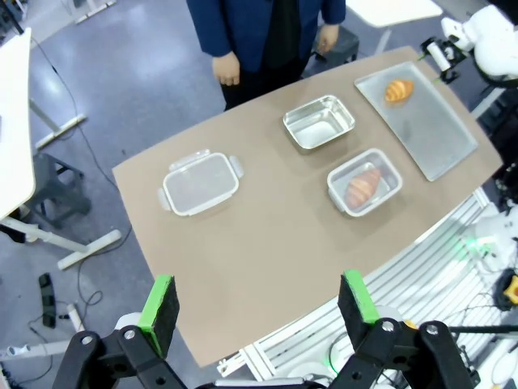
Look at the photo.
width of the pale-rimmed rectangular container at (336, 185): 5.6 in
